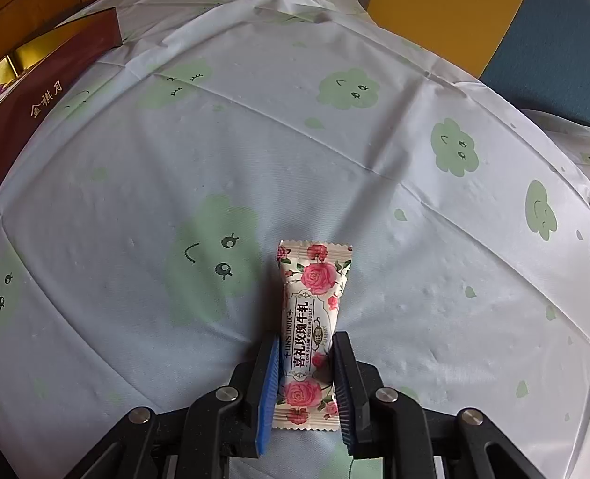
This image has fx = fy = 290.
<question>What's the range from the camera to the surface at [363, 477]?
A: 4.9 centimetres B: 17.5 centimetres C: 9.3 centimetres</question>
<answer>C</answer>
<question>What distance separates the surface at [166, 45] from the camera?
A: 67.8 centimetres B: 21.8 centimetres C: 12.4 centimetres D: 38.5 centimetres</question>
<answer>B</answer>
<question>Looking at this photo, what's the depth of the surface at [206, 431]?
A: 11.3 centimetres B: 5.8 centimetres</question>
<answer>B</answer>
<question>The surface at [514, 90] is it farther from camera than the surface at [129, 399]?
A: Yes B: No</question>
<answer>A</answer>
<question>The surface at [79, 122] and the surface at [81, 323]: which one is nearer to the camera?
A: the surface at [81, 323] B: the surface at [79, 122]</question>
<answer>A</answer>
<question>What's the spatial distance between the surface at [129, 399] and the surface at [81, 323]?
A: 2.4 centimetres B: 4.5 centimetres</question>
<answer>B</answer>
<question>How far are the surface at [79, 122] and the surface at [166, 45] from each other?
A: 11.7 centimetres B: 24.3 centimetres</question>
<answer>A</answer>
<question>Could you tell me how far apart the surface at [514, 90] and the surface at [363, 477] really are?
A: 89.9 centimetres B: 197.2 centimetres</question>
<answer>A</answer>
